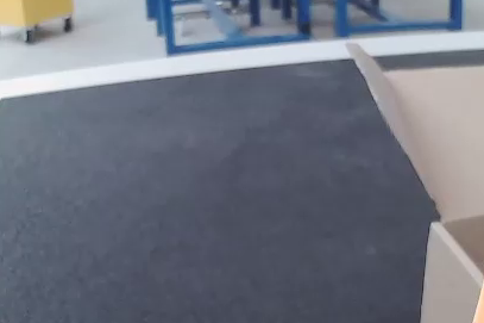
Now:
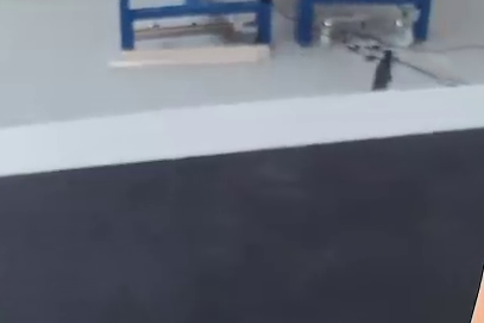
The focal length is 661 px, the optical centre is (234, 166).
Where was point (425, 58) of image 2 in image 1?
hidden
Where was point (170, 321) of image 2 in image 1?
[221, 152]
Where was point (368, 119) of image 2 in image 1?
[393, 46]
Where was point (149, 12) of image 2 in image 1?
[193, 47]
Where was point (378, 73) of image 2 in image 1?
hidden
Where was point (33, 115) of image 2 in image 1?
hidden
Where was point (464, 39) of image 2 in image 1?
out of view
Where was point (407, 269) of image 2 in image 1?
hidden
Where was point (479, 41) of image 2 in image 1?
out of view
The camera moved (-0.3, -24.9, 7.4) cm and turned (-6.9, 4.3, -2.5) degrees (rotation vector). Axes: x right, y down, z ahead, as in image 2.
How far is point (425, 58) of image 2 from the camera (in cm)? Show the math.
In image 1: hidden, so can't triangulate
Estimated depth ≈ 318.9 cm
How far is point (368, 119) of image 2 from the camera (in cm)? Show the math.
In image 1: (393, 46)
Lens distortion: too large to triangulate
Estimated depth ≈ 97.7 cm
